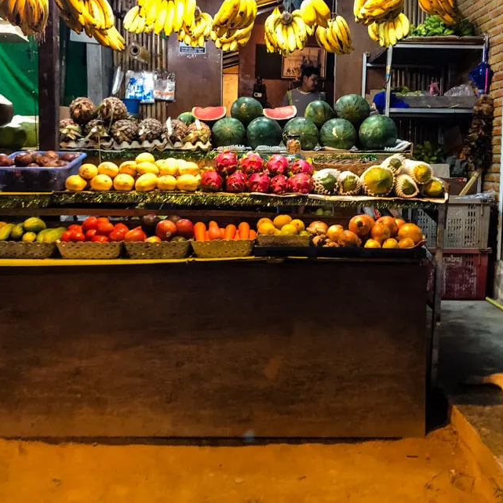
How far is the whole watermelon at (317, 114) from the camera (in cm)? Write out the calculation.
Edges: (309, 103), (328, 121)
Physical span ≈ 23.6 cm
Span in the image = √((328 - 309)² + (121 - 103)²) = 26 px
Focal length ≈ 550 px
Depth = focal length · physical span / span in the image = 550 · 23.6 / 26 = 499.2 cm
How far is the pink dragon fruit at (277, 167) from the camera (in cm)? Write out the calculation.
Edges: (265, 165), (288, 165)
Physical span ≈ 15.3 cm
Span in the image = 288 - 265 = 23 px
Depth = focal length · physical span / span in the image = 550 · 15.3 / 23 = 365.9 cm
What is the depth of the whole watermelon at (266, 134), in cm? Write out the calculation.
Edges: (245, 132), (282, 132)
Physical span ≈ 31.7 cm
Span in the image = 282 - 245 = 37 px
Depth = focal length · physical span / span in the image = 550 · 31.7 / 37 = 471.2 cm
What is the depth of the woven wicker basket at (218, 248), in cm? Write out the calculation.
Edges: (192, 248), (253, 248)
Physical span ≈ 37.2 cm
Span in the image = 253 - 192 = 61 px
Depth = focal length · physical span / span in the image = 550 · 37.2 / 61 = 335.4 cm
